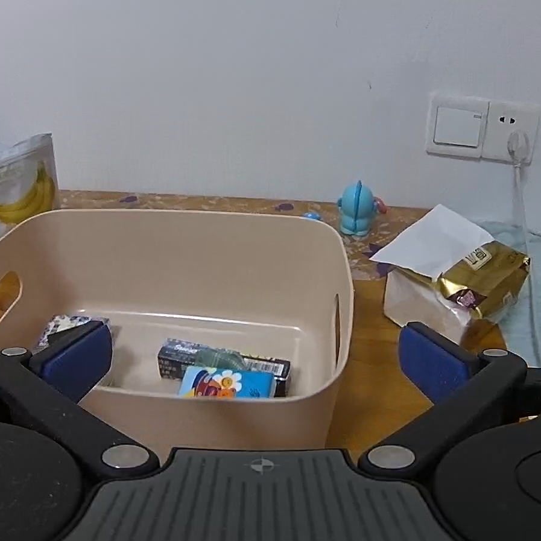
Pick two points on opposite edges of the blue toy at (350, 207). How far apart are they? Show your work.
Actual size ≈ 5.9 cm
Opposite edges: (338, 199), (375, 223)
Size in the image = √((375 − 338)² + (223 − 199)²) = 44 px
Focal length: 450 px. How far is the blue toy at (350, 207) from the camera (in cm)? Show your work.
Distance from the camera = focal length × actual size ÷ size in the image = 450 × 5.9 ÷ 44 = 60.3 cm
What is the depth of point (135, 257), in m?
0.41
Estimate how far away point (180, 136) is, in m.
0.67
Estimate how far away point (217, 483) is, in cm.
5.2
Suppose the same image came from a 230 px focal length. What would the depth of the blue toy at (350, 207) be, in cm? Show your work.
Distance from the camera = focal length × actual size ÷ size in the image = 230 × 5.9 ÷ 44 = 30.8 cm
